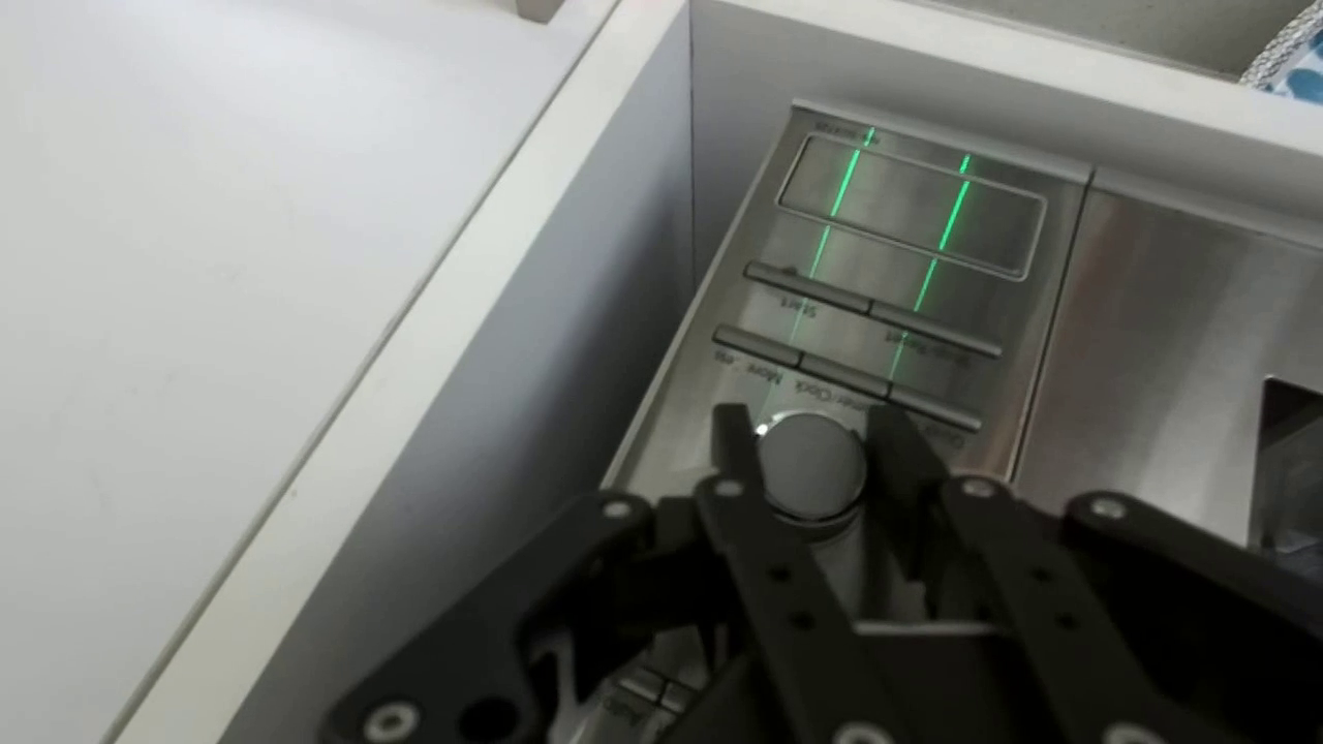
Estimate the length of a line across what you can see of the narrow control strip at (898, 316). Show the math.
True span ≈ 7.0 cm
Endpoints: (745, 267), (1002, 350)
Span in pixels = √((1002 − 745)² + (350 − 267)²) = 270 px
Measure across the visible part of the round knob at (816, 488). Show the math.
True span ≈ 2.8 cm
Endpoints: (804, 412), (825, 537)
Span in pixels = √((825 − 804)² + (537 − 412)²) = 127 px
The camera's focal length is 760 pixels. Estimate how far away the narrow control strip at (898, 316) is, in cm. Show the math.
Depth = focal length × true span / span in pixels = 760 × 7.0 / 270 = 19.7 cm
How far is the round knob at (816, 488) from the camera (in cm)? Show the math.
Depth = focal length × true span / span in pixels = 760 × 2.8 / 127 = 16.8 cm
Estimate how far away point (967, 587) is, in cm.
10.7
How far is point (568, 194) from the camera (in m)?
0.213
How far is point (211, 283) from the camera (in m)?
0.201
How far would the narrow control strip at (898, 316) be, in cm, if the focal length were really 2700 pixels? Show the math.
Depth = focal length × true span / span in pixels = 2700 × 7.0 / 270 = 70.0 cm
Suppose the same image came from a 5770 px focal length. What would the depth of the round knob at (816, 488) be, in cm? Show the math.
Depth = focal length × true span / span in pixels = 5770 × 2.8 / 127 = 127.2 cm
